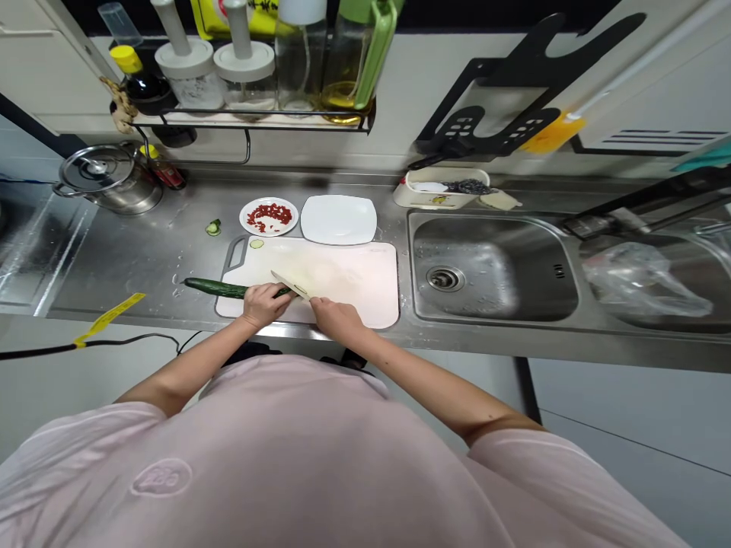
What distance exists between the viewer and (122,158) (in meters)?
0.383

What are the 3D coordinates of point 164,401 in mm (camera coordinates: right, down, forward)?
(-248, 219, 247)

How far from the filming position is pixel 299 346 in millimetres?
1084

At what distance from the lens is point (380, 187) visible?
679mm

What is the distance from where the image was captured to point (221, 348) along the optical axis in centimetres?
37.1

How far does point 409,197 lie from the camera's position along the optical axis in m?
0.651

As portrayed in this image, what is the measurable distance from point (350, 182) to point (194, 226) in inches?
17.49

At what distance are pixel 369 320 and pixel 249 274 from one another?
0.965 ft

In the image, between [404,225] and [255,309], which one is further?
[404,225]

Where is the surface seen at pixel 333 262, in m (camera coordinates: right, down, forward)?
(-0.076, -0.034, 0.567)

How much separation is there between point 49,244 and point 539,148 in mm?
1124

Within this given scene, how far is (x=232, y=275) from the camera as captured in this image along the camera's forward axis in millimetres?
489

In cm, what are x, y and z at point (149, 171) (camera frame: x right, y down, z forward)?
(-51.0, -33.5, 44.6)

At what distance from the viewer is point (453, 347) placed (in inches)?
23.53

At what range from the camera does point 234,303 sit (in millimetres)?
472

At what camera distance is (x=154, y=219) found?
1.633 feet

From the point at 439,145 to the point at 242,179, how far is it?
18.40 inches

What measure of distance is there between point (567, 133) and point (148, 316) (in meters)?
0.919

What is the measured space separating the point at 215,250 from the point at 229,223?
0.339 ft

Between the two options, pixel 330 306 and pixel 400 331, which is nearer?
pixel 330 306
